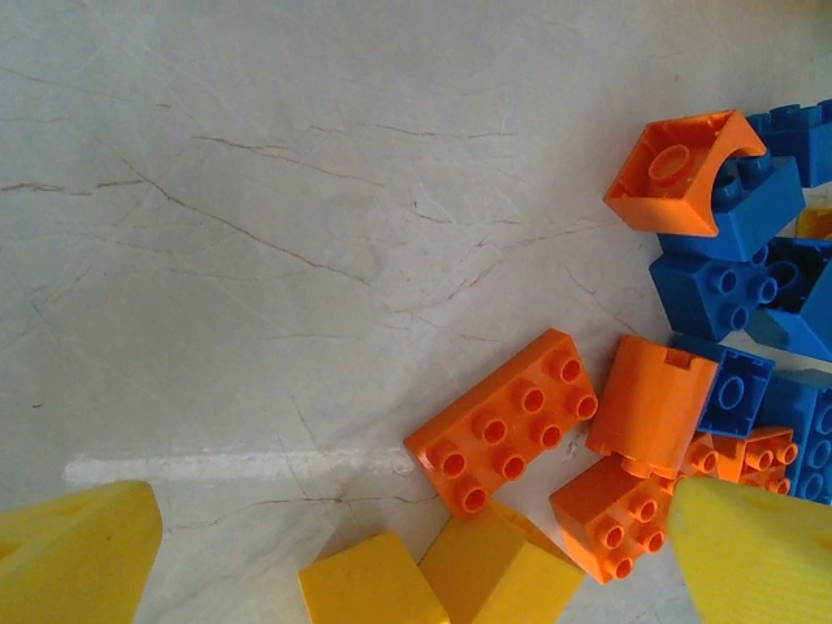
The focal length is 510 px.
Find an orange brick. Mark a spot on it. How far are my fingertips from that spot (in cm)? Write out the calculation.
Where the fingertips would meet: at (412, 506), depth ≈ 9.3 cm
Orange brick: at (477, 447), depth ≈ 16.0 cm
Ahead = object depth − fingertip depth = 16.0 − 9.3 = 6.7 cm
Right of the fingertips ≈ 2.1 cm
Down from the fingertips ≈ 0.7 cm
Straight-line distance = √(ahead² + right² + down²) = √(6.7² + 2.1² + 0.7²) = 7.1 cm
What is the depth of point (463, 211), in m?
0.151
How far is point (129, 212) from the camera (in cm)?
11.7
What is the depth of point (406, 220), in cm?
14.5
